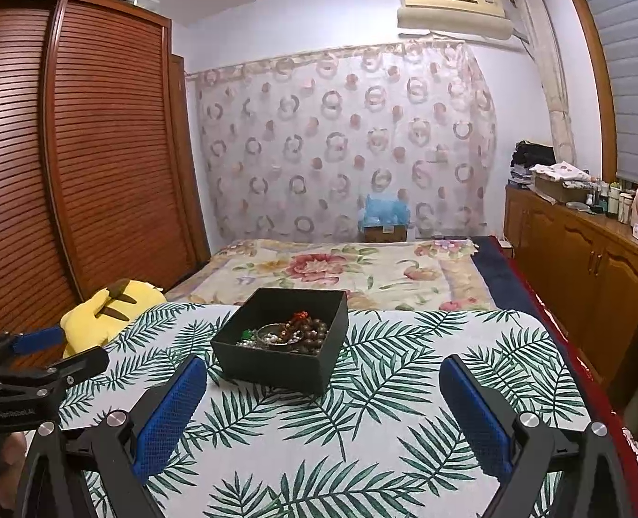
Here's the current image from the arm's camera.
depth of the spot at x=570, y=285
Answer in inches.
42.0 in
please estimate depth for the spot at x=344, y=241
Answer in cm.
228.2 cm
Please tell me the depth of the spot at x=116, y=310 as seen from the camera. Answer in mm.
648 mm
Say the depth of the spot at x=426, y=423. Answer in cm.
22.3 cm
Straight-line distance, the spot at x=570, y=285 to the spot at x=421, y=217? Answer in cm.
123.1 cm
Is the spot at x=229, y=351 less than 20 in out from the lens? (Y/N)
Y
